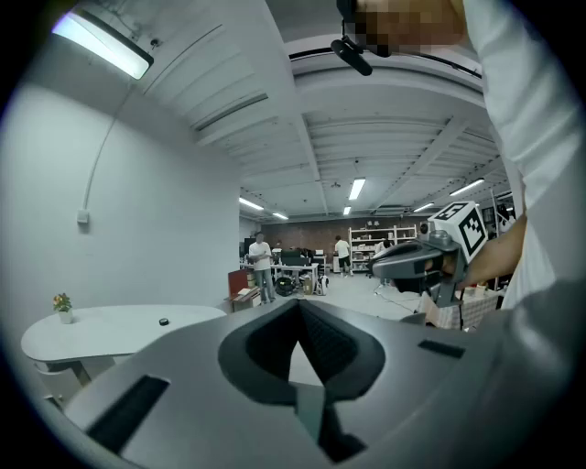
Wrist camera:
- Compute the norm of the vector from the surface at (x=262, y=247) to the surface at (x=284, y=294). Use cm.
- 162.8 centimeters.
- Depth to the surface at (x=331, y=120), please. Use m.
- 1.528 meters.
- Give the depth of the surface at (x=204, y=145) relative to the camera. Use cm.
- 154.2 centimeters.
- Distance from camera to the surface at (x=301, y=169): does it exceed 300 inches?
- Nope.
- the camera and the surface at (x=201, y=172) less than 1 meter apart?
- Nope.
